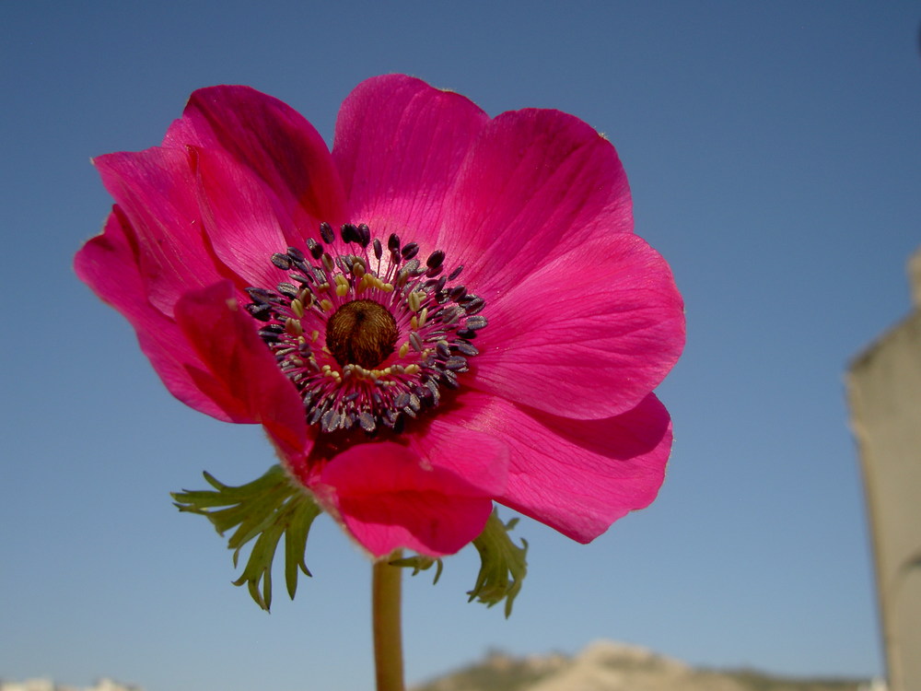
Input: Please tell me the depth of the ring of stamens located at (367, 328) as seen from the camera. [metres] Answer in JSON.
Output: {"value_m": 0.143}
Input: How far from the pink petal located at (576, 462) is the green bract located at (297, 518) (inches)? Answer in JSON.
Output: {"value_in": 1.1}
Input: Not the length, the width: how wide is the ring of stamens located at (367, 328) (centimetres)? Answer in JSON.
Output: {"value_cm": 2.5}
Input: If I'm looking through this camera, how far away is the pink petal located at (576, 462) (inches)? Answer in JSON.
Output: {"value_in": 5.3}
